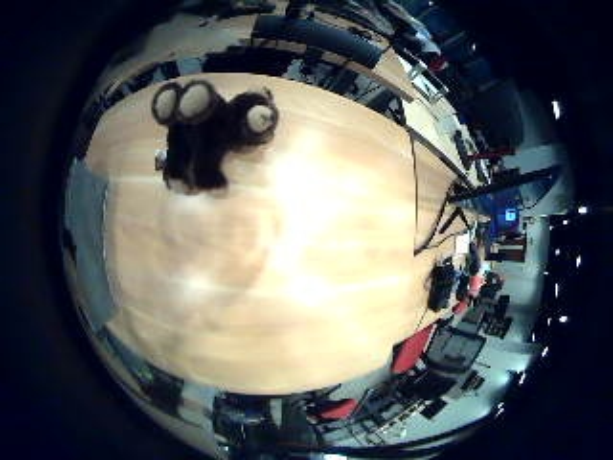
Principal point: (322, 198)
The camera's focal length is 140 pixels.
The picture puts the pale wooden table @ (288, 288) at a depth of 22.0 centimeters.
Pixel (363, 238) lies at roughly 27.6 centimeters from the camera.
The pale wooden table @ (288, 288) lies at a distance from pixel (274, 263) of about 4.9 centimeters.
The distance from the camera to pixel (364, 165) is 29.3 centimeters.
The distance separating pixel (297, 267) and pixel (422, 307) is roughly 53.9 centimeters.
